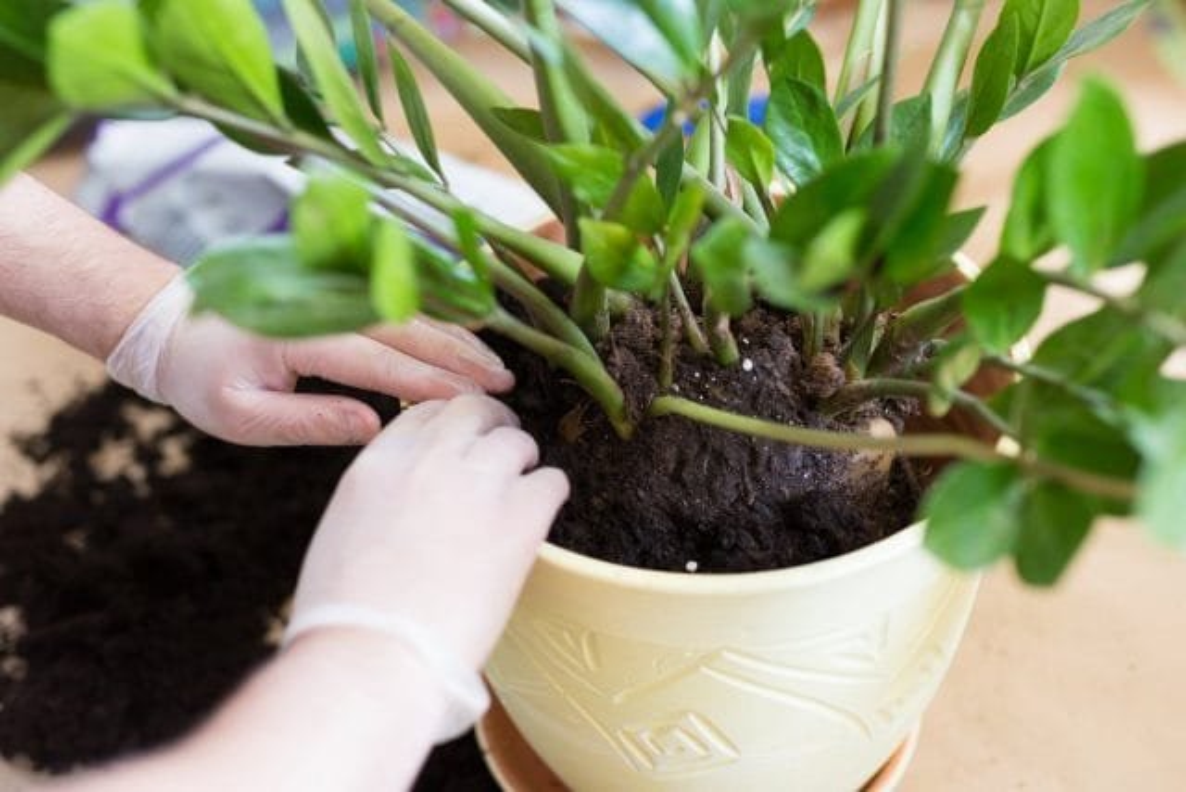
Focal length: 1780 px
Let me know whether the green leaf at pixel (1094,178) exceeds 2 cm in width.

yes

Which has the larger depth value, the plant stem at pixel (892,446) or the pot rim?

the pot rim

Depth estimate for the green leaf at pixel (1094,178), please. In cm, please.

around 58 cm

